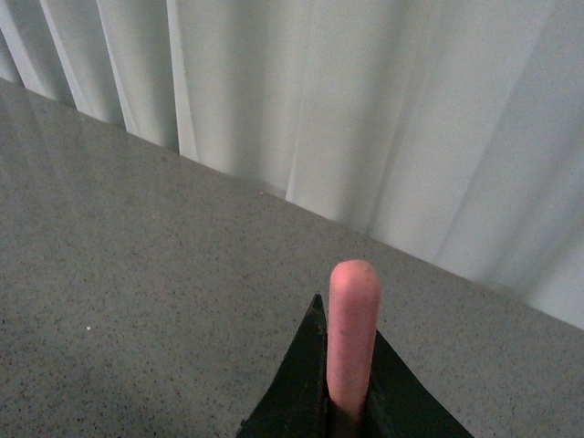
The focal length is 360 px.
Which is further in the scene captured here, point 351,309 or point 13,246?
point 13,246

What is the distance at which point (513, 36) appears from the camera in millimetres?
292

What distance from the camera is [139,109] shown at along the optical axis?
576 millimetres

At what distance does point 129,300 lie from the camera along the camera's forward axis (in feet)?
1.226

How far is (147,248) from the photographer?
1.413 feet

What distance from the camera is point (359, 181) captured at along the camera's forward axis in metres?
0.487

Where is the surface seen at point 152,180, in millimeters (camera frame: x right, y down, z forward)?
(-204, -64, 530)

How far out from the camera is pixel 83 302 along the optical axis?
1.205 feet

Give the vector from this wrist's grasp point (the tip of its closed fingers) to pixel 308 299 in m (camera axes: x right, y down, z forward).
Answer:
(0.010, 0.061, 0.301)

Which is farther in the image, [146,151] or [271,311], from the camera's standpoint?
[146,151]

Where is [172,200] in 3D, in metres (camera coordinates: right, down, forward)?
(-0.166, -0.033, 0.502)

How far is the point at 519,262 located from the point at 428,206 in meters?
0.135

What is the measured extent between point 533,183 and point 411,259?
0.162m

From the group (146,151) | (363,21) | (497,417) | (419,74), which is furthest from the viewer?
(146,151)

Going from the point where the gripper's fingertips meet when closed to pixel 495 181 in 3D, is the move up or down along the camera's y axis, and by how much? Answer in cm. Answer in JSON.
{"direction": "up", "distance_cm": 6.6}

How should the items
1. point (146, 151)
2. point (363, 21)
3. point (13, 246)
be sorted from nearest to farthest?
point (363, 21) < point (13, 246) < point (146, 151)

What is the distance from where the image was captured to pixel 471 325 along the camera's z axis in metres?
0.396

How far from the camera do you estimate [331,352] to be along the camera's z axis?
6.7 centimetres

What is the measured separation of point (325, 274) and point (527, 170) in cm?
23.7

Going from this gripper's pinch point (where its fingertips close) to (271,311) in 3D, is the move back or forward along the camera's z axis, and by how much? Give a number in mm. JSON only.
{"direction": "forward", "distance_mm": 282}

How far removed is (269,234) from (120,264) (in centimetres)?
18.0

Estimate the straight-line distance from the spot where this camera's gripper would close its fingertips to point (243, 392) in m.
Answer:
0.253

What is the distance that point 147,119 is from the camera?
0.585m

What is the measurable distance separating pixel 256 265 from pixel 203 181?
0.183 metres

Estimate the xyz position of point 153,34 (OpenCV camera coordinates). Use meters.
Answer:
(-0.191, -0.261, 0.495)

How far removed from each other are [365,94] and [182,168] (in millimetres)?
301

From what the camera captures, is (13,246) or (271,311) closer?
(271,311)
